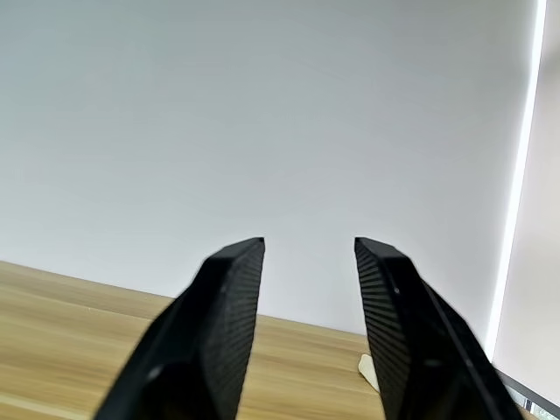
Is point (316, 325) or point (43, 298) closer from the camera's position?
point (43, 298)

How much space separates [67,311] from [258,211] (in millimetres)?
401

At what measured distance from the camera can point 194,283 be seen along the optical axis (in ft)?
0.214

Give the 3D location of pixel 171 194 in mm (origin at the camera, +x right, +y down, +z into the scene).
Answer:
(-258, -68, 607)

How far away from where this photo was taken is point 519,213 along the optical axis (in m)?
0.713

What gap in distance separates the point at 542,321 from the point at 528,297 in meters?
0.063

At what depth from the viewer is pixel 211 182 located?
61.6cm

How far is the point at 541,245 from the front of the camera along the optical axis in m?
0.652

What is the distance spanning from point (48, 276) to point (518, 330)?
44.13 inches

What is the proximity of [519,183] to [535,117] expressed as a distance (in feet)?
0.603

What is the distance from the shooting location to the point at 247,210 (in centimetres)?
62.8

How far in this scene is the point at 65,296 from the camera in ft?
1.684

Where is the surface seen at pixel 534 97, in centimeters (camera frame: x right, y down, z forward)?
(69.7, -35.4, 72.6)

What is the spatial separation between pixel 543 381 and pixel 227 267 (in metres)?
0.873

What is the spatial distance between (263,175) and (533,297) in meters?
0.728

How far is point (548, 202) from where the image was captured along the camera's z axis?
655 mm

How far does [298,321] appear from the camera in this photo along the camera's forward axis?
657 mm

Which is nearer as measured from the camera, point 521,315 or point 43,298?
point 43,298

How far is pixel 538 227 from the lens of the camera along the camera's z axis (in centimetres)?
66.4

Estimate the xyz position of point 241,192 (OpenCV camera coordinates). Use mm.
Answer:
(-100, -77, 625)
